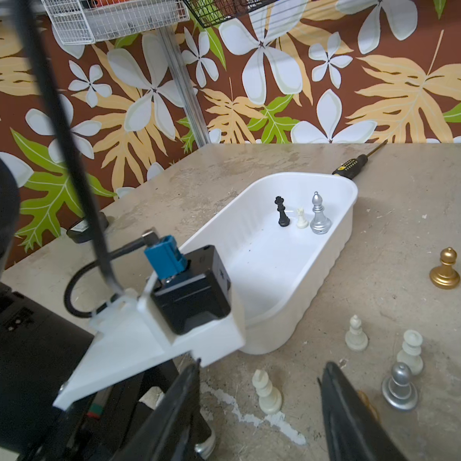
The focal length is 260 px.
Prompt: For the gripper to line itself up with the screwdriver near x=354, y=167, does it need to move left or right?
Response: right

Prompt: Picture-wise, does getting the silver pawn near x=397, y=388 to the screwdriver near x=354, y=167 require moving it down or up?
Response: up

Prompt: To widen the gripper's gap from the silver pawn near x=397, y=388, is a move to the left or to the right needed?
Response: left

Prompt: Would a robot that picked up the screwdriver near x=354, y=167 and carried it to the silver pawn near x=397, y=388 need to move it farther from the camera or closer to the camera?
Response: closer

